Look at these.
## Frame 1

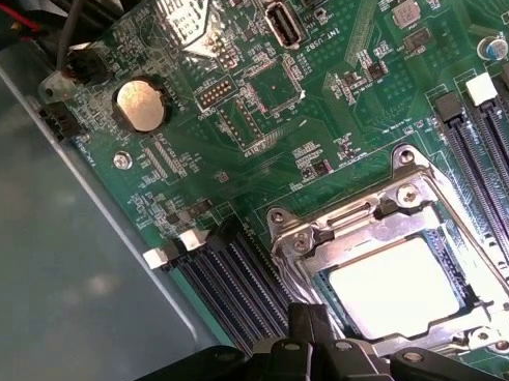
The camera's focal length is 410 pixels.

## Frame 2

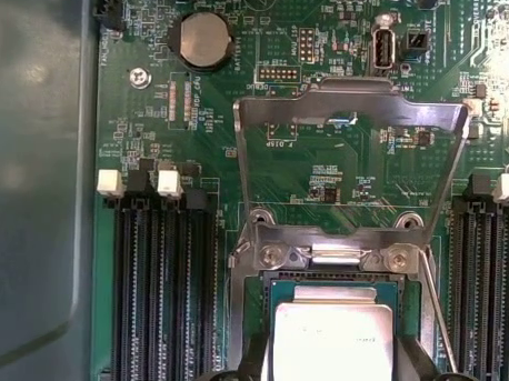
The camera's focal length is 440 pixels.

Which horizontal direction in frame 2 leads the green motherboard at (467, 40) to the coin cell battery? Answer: left
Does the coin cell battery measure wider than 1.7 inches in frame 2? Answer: no
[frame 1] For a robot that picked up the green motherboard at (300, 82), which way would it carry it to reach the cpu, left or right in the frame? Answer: right
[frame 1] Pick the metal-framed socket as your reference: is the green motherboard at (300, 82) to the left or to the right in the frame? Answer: left
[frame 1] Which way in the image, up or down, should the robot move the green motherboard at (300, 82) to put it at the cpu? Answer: down
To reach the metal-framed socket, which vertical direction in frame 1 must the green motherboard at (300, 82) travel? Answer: down
